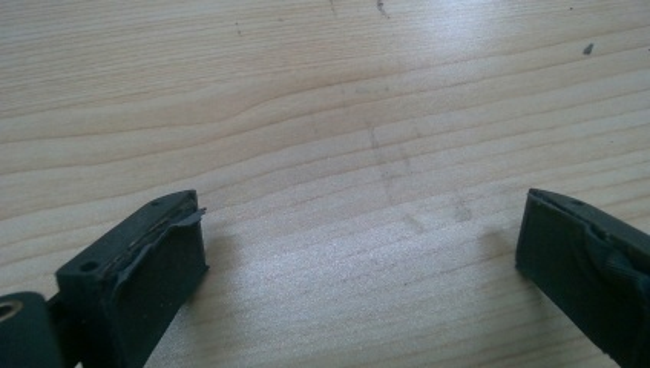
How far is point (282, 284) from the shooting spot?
9.7 centimetres

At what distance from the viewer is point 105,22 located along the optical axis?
0.145 metres

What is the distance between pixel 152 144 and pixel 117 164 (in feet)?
0.043

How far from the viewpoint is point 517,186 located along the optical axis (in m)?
0.111

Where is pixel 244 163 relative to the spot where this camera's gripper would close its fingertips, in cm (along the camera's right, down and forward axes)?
(-3.7, -1.5, 0.1)

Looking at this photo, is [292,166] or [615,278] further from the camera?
[292,166]

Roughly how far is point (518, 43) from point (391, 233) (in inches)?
4.02

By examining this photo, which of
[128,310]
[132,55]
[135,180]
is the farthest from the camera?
[132,55]

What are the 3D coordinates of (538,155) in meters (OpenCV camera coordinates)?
(0.074, -0.010, 0.115)

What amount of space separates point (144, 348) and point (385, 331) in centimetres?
5.9

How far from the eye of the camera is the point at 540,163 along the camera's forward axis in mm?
114

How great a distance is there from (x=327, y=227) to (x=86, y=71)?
0.383ft

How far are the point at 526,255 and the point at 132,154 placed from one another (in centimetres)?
12.8

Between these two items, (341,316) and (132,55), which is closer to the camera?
(341,316)

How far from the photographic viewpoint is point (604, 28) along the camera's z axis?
0.467 feet

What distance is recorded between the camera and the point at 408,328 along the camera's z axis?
0.303 feet

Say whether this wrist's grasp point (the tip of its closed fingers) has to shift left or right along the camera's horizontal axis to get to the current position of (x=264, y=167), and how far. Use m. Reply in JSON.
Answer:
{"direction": "left", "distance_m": 0.030}

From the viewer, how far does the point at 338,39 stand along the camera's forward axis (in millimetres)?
140

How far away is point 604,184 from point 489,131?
1.59 inches

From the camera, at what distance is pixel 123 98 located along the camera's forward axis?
4.99 inches

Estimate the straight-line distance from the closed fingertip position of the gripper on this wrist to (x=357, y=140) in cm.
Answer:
2.4

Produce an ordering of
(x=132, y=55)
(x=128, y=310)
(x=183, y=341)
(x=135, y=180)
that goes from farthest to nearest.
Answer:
(x=132, y=55), (x=135, y=180), (x=183, y=341), (x=128, y=310)

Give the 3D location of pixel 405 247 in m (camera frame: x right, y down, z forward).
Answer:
(0.025, 0.019, 0.102)

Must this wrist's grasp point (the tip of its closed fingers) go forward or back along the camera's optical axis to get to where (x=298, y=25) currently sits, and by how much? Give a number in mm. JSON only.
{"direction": "forward", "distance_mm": 30}

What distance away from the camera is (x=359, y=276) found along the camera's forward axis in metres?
0.098

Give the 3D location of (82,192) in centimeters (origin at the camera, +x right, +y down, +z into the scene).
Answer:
(-8.1, 0.3, 11.0)

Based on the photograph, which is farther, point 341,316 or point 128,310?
point 341,316
